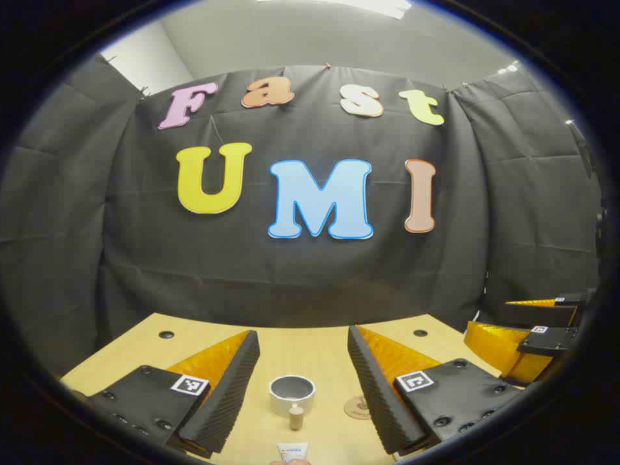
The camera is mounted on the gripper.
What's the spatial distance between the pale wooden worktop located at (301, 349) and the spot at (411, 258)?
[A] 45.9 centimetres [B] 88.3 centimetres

A

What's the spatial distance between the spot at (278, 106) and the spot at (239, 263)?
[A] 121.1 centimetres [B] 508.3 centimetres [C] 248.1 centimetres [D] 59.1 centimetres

D

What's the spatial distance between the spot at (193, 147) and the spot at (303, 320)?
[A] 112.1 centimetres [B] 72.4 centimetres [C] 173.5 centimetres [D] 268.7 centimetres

B

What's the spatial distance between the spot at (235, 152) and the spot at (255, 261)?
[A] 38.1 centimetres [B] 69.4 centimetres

A

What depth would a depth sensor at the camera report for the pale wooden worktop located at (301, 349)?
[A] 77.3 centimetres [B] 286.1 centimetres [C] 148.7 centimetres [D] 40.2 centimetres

D

